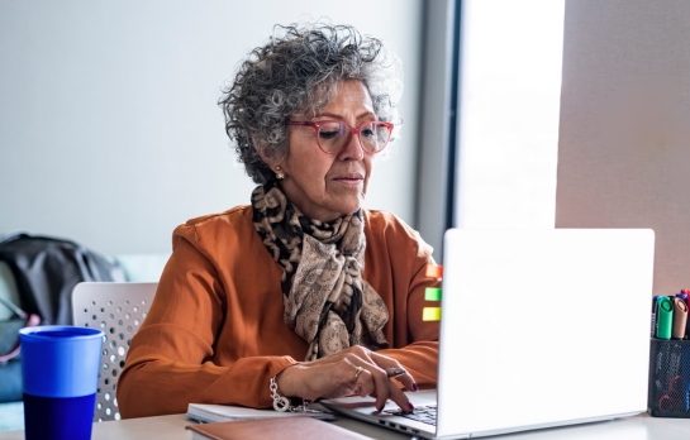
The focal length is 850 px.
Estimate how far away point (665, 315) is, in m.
1.374
